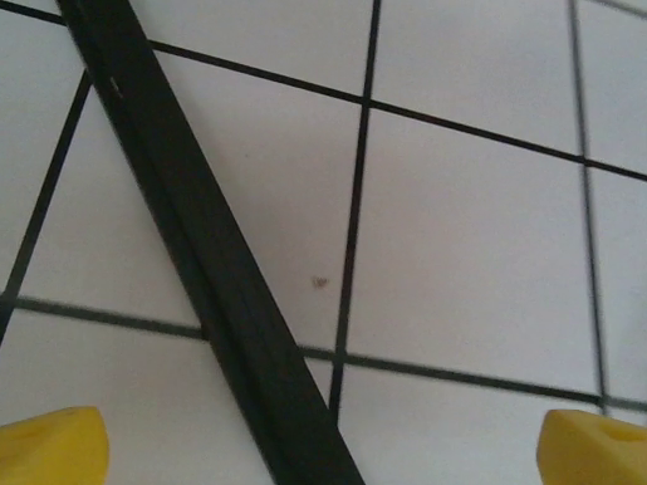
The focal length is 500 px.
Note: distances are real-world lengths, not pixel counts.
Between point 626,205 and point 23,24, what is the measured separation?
0.244 meters

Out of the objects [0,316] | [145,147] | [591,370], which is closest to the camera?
[0,316]

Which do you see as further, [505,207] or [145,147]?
[505,207]

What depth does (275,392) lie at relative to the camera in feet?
0.471

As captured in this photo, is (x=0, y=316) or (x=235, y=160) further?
(x=235, y=160)

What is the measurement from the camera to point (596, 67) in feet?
0.778

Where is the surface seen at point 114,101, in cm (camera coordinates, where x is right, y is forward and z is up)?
(-7.0, 16.7, 4.8)

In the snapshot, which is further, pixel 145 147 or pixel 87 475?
pixel 145 147

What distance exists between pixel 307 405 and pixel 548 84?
0.178 meters

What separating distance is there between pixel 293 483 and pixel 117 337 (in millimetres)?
66

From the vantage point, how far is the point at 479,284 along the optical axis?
0.181m

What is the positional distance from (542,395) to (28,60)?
21.0cm

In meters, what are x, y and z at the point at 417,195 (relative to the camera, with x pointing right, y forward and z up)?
(0.035, 0.187, 0.018)

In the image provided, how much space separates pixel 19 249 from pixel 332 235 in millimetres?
97

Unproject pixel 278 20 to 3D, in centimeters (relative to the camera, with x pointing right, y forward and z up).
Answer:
(-1.8, 19.8, 8.8)

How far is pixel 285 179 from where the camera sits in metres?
0.175

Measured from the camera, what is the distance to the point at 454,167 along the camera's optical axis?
19.6 centimetres

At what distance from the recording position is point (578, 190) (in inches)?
8.20

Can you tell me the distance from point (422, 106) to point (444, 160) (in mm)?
25

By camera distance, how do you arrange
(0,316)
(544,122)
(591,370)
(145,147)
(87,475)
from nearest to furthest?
(87,475) → (0,316) → (145,147) → (591,370) → (544,122)

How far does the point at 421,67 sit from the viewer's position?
20.9cm

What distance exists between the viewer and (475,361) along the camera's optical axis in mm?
170

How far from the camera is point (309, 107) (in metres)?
0.188
